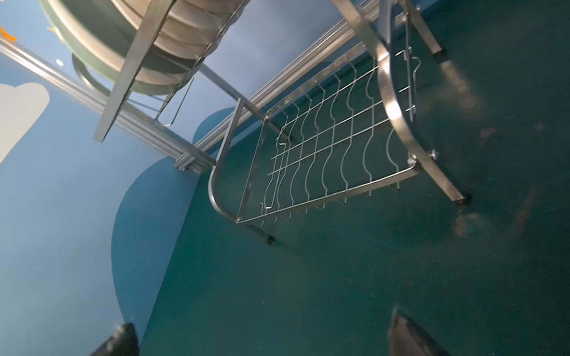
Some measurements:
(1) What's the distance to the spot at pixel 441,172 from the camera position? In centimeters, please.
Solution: About 27.4 cm
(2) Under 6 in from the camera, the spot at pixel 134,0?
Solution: No
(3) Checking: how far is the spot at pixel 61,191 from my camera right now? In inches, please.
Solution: About 27.6 in
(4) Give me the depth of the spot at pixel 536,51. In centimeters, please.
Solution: About 33.3 cm
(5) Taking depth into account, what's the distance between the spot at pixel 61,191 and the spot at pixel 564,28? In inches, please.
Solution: About 39.4 in
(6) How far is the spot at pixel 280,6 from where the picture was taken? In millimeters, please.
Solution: About 537 mm
